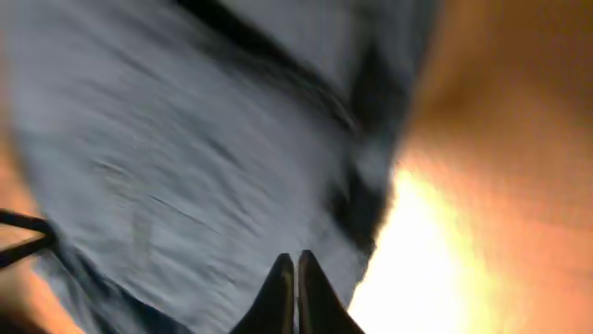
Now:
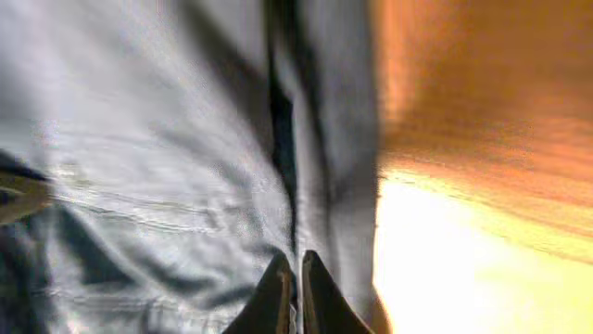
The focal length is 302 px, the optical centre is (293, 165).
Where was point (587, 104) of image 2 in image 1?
[502, 159]
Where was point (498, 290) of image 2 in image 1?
[462, 306]
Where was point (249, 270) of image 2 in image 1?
hidden
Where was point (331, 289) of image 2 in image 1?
on the gripper
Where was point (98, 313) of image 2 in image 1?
out of view
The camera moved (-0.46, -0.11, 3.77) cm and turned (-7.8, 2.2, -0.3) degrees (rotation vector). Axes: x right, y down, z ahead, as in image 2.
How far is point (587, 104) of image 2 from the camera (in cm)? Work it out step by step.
Same point in image 1: (502, 159)
Lens distortion: small
Corrected for the turn = (502, 159) rotated by (7.8, -2.2, 0.3) degrees = (488, 119)
Parallax in x = 488 − 587 = -99 px
Pixels from centre = 488 − 293 = 195 px
Depth = (focal length × move right − pixels from centre × move ahead) / parallax = (302 × (-0.46) − 195 × 3.77) / (-99) = (-138.92 − 735.15) / (-99) = -874.07 / (-99) = 8.8 cm
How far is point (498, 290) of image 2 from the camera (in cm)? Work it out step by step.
Same point in image 1: (462, 306)
Lens distortion: small
Corrected for the turn = (462, 306) rotated by (7.8, -2.2, 0.3) degrees = (438, 257)
Parallax in x = 438 − 498 = -60 px
Pixels from centre = 438 − 293 = 145 px
Depth = (focal length × move right − pixels from centre × move ahead) / parallax = (302 × (-0.46) − 145 × 3.77) / (-60) = (-138.92 − 546.65) / (-60) = -685.57 / (-60) = 11.4 cm
